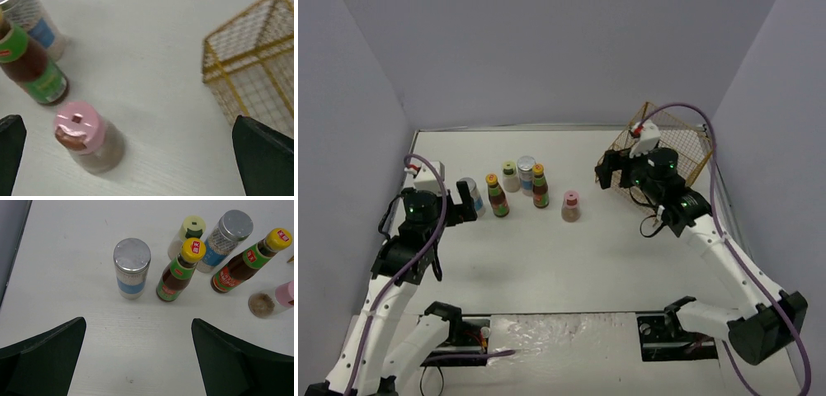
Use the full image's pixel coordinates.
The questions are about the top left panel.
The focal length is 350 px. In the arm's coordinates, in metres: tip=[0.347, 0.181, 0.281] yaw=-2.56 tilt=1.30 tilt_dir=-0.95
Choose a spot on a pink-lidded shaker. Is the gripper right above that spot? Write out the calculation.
Pink-lidded shaker: pixel (87, 136)
Going straight down, the gripper lands at: (165, 195)
Error right in the picture ≈ -0.065 m
Error up in the picture ≈ 0.044 m
Picture right, in the arm's axes = (cos(yaw), sin(yaw)) = (cos(-2.56), sin(-2.56)) = (-0.836, -0.549)
Picture up, in the arm's axes = (-sin(yaw), cos(yaw)) = (0.549, -0.836)
Move = error right × picture right + error up × picture up = -0.065 × (-0.836, -0.549) + 0.044 × (0.549, -0.836) = (0.078, -0.001) m
Target = tip + move = (0.347, 0.181) + (0.078, -0.001) = (0.425, 0.180) m
Distance to move = √(0.078² + (-0.001)²) = 0.078 m
Lined up (within 0.02 m)? 0.078 ≥ 0.02, so no
